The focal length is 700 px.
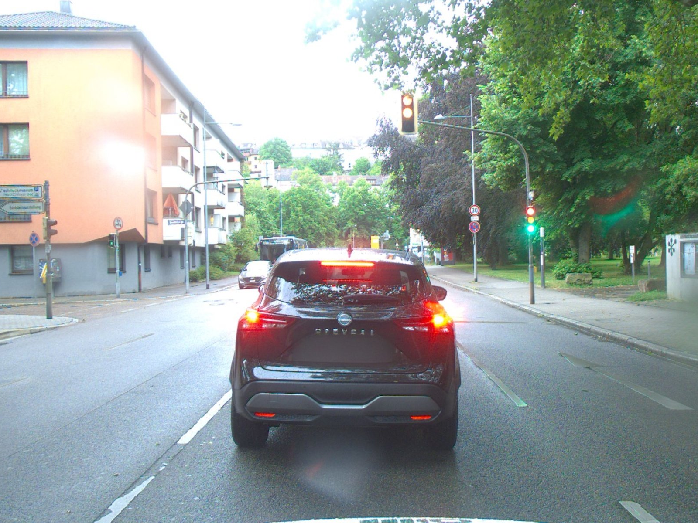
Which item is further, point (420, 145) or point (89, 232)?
point (420, 145)

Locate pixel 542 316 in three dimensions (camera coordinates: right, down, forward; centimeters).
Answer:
(542, 146, 1955)

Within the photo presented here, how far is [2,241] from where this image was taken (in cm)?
3366

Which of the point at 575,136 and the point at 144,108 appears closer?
the point at 575,136

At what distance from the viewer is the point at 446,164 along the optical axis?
49.4m

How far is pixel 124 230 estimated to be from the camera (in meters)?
33.8

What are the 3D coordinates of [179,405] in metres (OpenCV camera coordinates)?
(-1.79, 1.46, 7.53)

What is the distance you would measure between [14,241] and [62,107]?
6413 millimetres

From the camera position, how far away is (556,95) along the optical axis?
16.8 metres

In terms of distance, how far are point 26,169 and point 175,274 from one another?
40.1 ft

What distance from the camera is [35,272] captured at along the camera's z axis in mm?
33987

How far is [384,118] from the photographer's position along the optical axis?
205 ft

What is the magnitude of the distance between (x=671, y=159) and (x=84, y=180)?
89.7ft

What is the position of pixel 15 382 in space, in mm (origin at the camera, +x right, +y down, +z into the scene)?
(-4489, 1554, 9717)

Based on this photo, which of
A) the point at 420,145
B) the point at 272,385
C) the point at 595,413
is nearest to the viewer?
the point at 272,385

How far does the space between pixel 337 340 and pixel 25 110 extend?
3303cm

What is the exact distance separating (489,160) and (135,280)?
1830 cm

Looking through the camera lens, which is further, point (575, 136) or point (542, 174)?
point (542, 174)

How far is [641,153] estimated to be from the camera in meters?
31.1

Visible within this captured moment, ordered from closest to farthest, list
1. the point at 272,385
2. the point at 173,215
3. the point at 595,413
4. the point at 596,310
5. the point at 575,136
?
the point at 272,385
the point at 595,413
the point at 596,310
the point at 575,136
the point at 173,215

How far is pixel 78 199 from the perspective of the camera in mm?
33755

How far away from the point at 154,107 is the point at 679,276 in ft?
93.0

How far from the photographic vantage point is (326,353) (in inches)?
202
